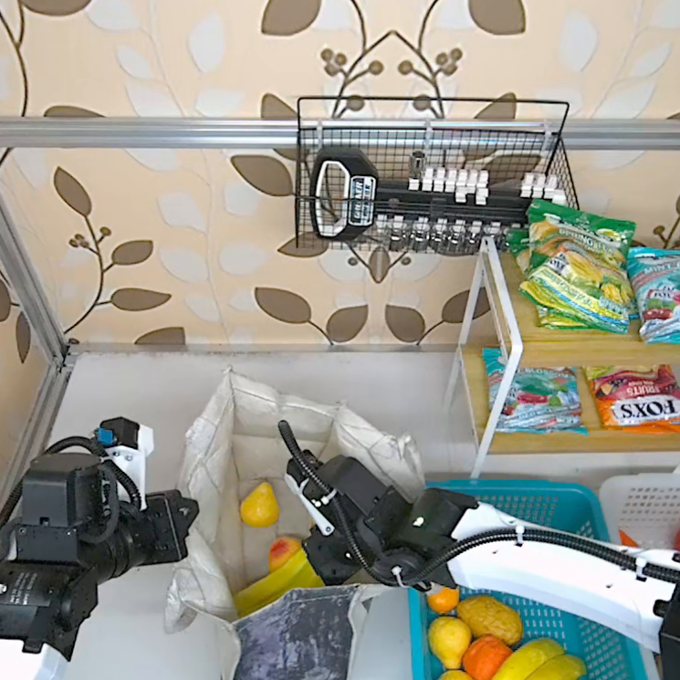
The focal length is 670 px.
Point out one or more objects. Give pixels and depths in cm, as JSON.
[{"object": "white wooden two-tier shelf", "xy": [667, 348], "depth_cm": 75.7}, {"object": "black white tool set", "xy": [350, 196], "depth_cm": 85.0}, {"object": "yellow banana bunch front", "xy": [530, 675], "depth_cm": 78.7}, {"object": "yellow green candy bag", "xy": [580, 267], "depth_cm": 76.6}, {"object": "yellow pear", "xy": [448, 636], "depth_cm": 84.6}, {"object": "green red candy bag", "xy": [539, 401], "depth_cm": 90.1}]
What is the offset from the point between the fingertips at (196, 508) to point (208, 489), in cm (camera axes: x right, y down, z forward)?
0.5, -1.6, 4.4
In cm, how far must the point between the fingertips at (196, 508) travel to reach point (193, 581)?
8.6
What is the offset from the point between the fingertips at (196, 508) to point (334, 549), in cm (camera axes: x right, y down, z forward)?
15.3, 4.3, -0.7
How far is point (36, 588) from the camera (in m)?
0.492
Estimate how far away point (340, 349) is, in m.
1.279
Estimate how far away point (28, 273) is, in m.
1.126
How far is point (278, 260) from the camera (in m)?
1.116
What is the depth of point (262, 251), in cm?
110.4
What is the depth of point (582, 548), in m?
0.529
